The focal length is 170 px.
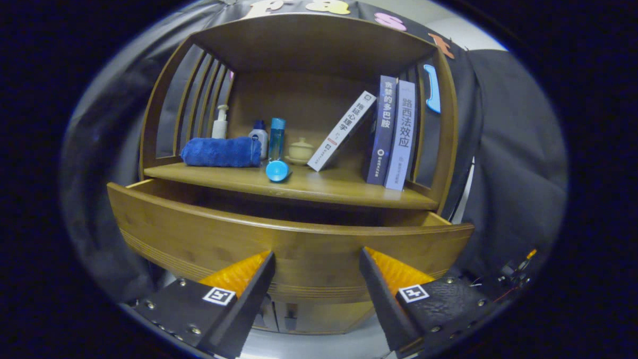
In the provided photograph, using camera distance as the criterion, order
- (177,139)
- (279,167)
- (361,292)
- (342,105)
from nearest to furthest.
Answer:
(361,292) < (279,167) < (177,139) < (342,105)

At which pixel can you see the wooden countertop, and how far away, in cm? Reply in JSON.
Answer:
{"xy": [314, 187], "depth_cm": 25.6}

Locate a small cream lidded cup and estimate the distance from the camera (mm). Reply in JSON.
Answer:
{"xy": [301, 150], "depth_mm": 453}

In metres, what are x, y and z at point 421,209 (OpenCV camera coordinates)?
(0.175, 0.057, 0.257)

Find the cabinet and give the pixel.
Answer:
(314,46)

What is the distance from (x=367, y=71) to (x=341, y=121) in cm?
27.2

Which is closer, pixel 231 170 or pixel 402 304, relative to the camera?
pixel 402 304

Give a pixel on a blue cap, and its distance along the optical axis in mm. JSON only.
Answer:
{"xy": [259, 124], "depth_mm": 484}

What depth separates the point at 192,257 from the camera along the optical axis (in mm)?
134

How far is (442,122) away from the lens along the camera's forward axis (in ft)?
0.776

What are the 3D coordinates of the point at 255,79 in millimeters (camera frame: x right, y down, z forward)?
(-226, -409, 491)

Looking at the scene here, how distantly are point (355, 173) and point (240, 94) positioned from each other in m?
0.499

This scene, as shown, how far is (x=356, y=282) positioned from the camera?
5.85 inches

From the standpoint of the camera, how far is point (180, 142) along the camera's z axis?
12.02 inches

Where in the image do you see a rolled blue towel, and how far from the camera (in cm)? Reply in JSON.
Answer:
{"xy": [221, 151], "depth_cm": 30.4}

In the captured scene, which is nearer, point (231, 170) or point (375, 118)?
point (231, 170)

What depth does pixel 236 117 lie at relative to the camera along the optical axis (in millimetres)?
518

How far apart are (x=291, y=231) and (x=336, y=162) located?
0.450 meters

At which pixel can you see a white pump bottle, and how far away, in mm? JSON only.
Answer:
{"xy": [220, 122], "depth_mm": 435}

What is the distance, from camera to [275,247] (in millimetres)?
136

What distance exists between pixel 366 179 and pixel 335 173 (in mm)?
87

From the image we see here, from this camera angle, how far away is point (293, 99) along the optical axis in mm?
519

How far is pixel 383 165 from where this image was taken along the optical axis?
0.326 metres
